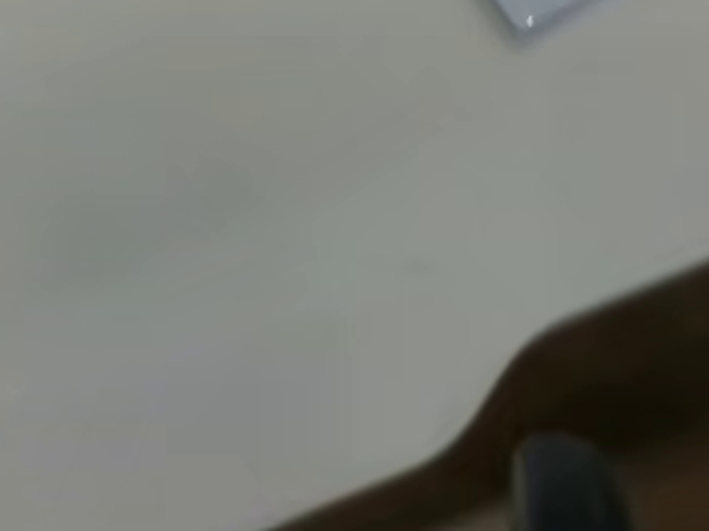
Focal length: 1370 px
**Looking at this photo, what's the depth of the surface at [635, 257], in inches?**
About 18.4 inches.

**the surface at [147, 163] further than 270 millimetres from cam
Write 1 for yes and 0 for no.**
1

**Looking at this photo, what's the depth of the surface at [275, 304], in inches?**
About 18.2 inches.

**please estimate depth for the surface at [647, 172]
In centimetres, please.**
About 47.3 centimetres.

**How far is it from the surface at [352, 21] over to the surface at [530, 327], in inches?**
About 4.9 inches.

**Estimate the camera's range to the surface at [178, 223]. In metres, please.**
About 0.469 metres.

